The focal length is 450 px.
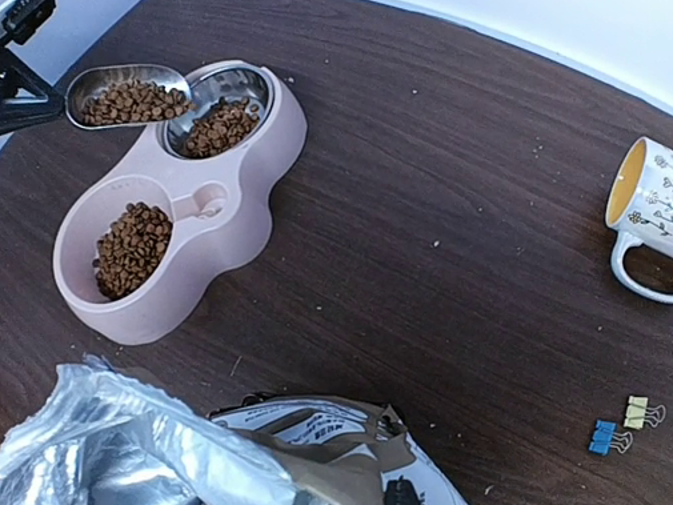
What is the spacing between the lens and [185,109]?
0.387 metres

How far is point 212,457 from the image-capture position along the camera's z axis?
0.084m

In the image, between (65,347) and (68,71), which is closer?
(65,347)

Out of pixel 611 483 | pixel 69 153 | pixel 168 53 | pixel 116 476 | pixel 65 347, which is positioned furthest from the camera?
pixel 168 53

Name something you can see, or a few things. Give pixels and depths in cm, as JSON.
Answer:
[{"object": "pet food", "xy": [129, 244], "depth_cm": 39.2}]

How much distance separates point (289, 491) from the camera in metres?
0.076

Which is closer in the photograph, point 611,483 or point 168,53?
point 611,483

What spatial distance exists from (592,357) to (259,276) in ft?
0.948

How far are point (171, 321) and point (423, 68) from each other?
1.204ft

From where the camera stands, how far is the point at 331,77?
475mm

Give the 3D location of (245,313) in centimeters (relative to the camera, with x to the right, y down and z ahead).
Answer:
(-7.6, 5.1, 37.3)

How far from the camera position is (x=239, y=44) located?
20.52 inches

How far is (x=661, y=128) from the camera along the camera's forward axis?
40.5 centimetres

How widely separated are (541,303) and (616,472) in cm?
15.7

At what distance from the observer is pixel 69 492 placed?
9.6cm

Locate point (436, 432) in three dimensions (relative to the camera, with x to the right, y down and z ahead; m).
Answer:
(0.073, 0.135, 0.315)

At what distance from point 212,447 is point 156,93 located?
372 millimetres

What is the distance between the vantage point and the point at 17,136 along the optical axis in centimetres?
51.8
